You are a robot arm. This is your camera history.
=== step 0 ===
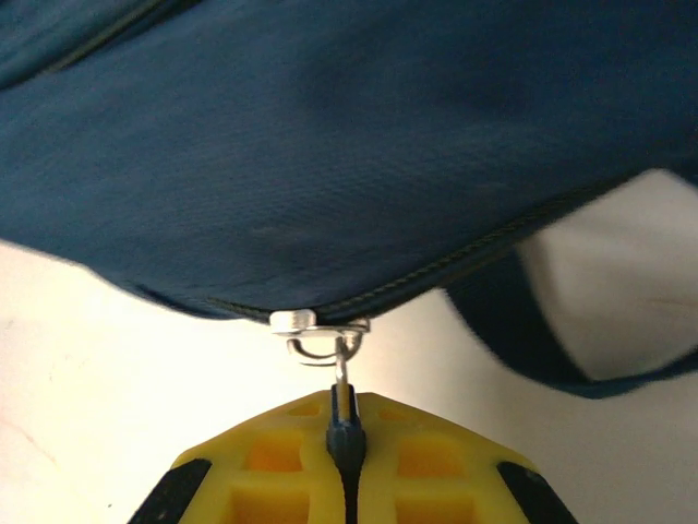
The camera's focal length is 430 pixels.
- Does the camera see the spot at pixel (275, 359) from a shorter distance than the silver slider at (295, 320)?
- no
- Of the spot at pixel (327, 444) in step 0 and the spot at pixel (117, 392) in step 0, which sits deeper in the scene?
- My answer is the spot at pixel (117, 392) in step 0.
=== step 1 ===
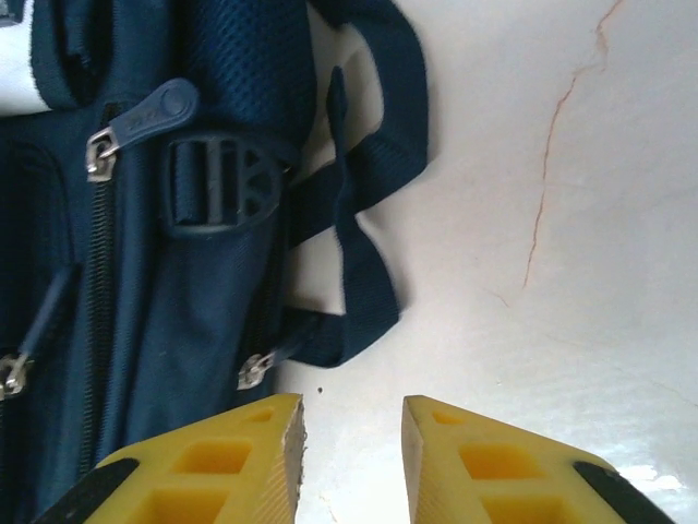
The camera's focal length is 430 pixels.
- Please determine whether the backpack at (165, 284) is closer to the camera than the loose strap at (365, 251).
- yes
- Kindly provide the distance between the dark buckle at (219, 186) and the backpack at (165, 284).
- roughly 3.7 centimetres
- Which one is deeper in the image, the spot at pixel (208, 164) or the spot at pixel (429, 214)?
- The spot at pixel (429, 214) is further.
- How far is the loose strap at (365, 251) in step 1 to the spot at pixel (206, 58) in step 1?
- ~8.7 centimetres
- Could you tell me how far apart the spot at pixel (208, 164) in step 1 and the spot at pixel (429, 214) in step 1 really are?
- Looks like 8.2 centimetres.
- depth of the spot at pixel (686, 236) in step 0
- Around 10.0 centimetres.
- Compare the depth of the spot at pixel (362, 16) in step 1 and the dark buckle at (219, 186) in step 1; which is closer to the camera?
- The dark buckle at (219, 186) in step 1 is nearer the lens.
